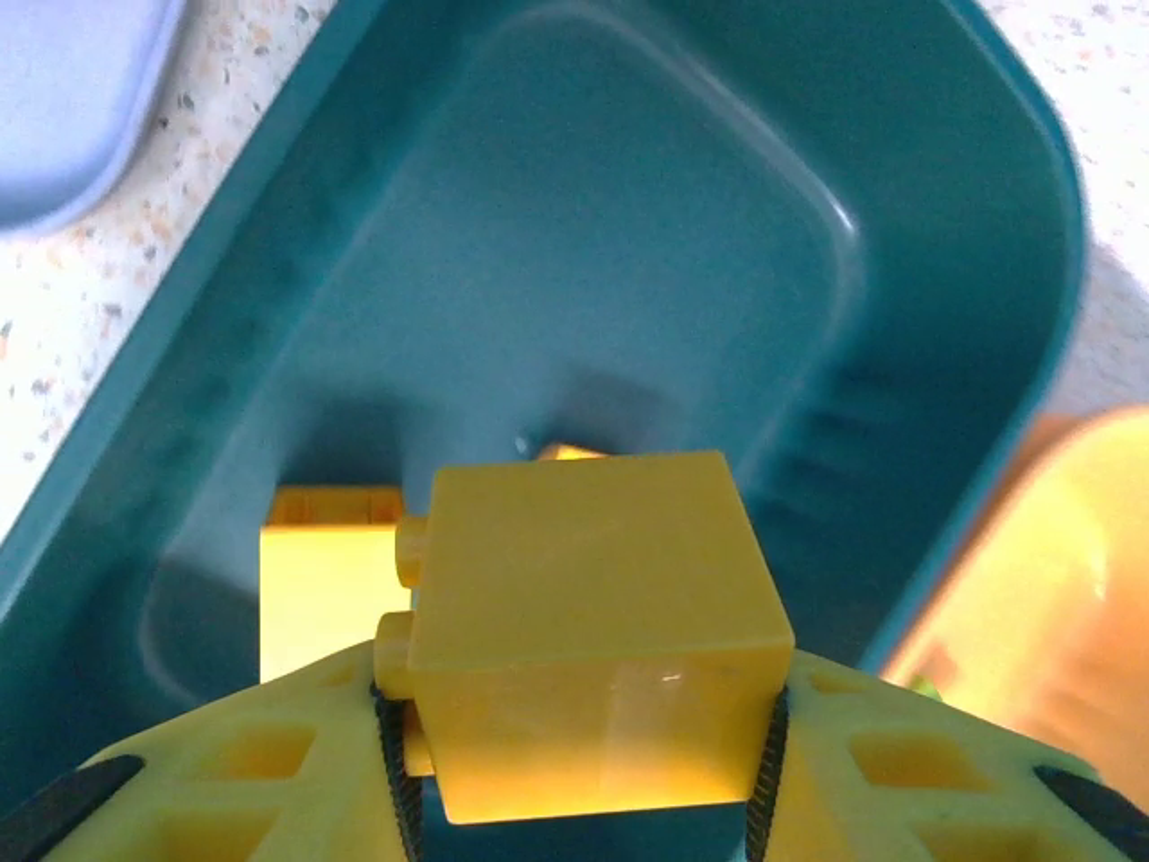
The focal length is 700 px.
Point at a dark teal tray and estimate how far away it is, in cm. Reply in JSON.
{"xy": [719, 234], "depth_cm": 19.5}
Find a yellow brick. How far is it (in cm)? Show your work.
Location: (584, 620)
Edge pixels: (401, 651), (786, 620)
Apparent size = sqrt((786 - 401)**2 + (651 - 620)**2) = 386 px
Physical size ~ 4.2 cm
Distance = focal length * physical size / apparent size = 700 * 4.2 / 386 = 7.6 cm
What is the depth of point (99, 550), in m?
0.14
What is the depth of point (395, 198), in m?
0.17
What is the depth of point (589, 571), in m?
0.08
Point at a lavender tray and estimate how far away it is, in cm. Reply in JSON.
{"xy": [72, 90], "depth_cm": 14.4}
